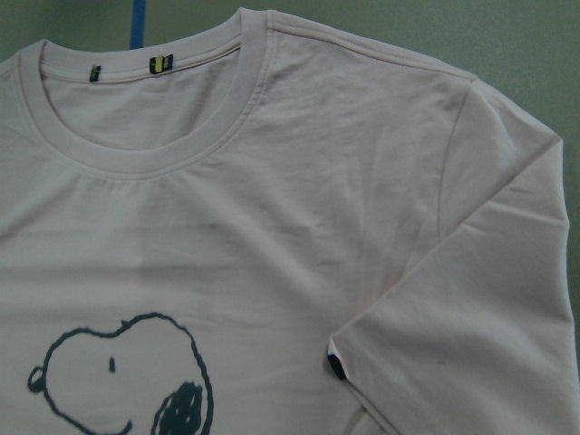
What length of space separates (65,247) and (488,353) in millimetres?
257

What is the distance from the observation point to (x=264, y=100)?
264 millimetres

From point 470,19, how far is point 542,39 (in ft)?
0.134

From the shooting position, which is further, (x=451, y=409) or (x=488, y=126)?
(x=488, y=126)

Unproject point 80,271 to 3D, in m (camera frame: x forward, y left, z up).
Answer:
(0.266, 0.134, -0.035)

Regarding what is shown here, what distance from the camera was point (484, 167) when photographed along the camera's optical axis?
0.226 metres

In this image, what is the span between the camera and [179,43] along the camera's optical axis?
28.7 cm

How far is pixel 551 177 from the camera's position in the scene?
217mm

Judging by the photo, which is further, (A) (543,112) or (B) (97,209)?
(B) (97,209)

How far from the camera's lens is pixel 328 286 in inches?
9.09

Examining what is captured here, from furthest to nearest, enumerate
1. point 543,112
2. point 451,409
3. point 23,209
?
point 23,209 > point 543,112 > point 451,409

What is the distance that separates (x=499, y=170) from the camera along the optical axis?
22.4cm

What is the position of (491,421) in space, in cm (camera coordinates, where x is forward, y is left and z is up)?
(20.1, -9.6, -9.9)

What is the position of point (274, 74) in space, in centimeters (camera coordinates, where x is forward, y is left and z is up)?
(26.6, 1.1, 9.0)

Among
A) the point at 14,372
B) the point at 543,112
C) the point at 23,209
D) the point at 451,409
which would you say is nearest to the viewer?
the point at 451,409

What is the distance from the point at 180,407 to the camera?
0.235m

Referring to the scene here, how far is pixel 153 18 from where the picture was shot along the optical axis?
296 millimetres

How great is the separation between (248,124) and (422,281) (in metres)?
0.139

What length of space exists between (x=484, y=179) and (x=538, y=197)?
2.8cm

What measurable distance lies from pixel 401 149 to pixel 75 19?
0.259 m

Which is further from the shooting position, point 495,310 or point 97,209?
point 97,209

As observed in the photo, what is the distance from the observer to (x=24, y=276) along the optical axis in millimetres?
274

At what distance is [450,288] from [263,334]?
0.103 m
